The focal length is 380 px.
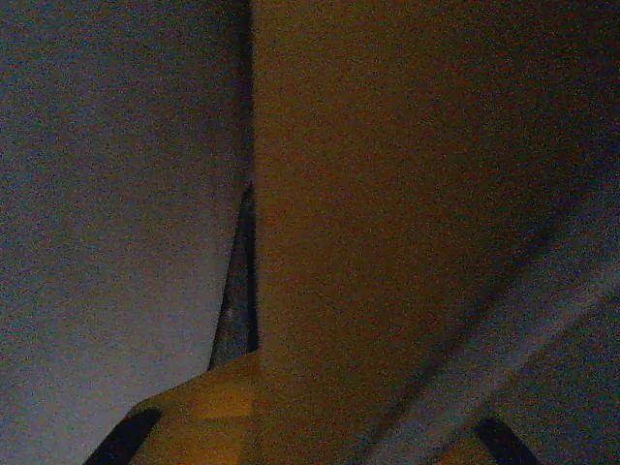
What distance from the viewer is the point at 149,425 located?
2.32 inches

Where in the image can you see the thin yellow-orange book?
[387, 194]

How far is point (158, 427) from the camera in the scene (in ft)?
0.192
